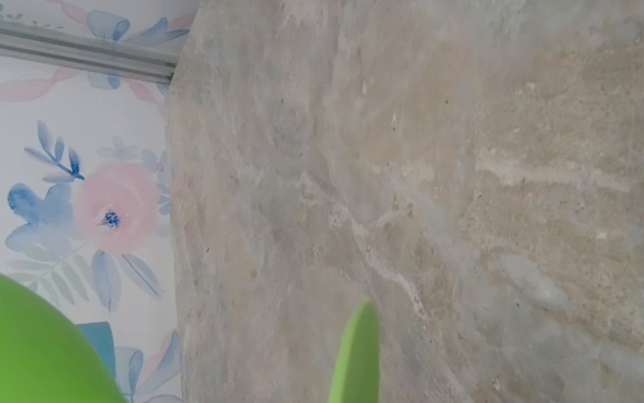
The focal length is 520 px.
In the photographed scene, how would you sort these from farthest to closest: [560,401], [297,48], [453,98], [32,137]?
[32,137] → [297,48] → [453,98] → [560,401]

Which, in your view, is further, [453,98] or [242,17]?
[242,17]

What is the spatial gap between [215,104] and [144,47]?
32.8cm

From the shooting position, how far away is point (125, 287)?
2.456 feet

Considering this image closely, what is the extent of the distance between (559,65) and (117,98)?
0.78 metres

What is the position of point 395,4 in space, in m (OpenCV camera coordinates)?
(0.044, -0.112, 0.334)

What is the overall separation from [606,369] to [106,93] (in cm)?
83.7

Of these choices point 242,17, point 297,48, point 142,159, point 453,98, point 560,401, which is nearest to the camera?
point 560,401

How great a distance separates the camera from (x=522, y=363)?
9.04 inches

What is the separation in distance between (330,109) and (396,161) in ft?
0.32

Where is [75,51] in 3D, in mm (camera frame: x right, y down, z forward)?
(-390, -216, 835)

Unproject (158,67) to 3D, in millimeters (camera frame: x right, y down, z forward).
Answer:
(-277, -207, 894)

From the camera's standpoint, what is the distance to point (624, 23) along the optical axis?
0.678 ft

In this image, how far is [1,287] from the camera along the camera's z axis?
0.13 metres

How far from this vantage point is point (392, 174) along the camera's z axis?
1.056ft

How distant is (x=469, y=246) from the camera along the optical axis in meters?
0.26

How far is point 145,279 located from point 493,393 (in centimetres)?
62.9

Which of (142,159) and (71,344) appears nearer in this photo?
(71,344)

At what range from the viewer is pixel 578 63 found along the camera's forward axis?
0.22 meters

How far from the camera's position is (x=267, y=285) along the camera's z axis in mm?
474

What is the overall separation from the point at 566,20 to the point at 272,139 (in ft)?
0.96

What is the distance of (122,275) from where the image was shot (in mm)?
754

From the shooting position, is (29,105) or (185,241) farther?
(29,105)
